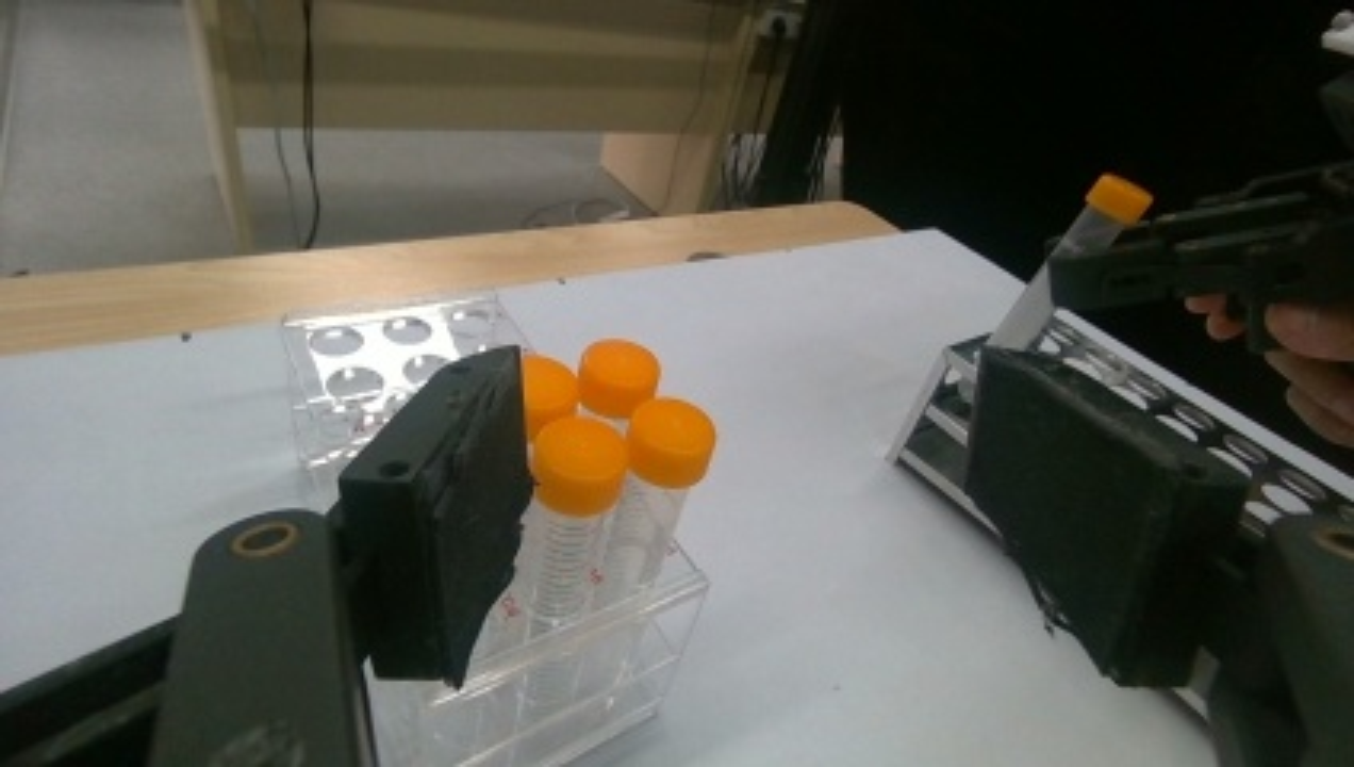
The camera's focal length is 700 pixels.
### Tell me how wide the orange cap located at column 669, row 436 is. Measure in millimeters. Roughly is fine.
20

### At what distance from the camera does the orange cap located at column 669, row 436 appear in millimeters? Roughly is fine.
160

